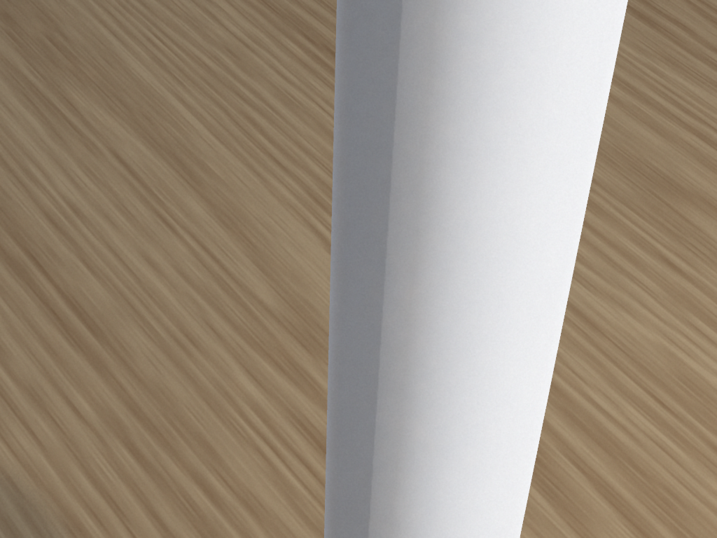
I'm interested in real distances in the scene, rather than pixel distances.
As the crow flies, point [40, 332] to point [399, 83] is 66.2 cm.
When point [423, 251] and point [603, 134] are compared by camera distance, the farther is point [603, 134].
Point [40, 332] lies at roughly 82.0 cm from the camera.
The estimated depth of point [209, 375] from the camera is 79.9 cm.
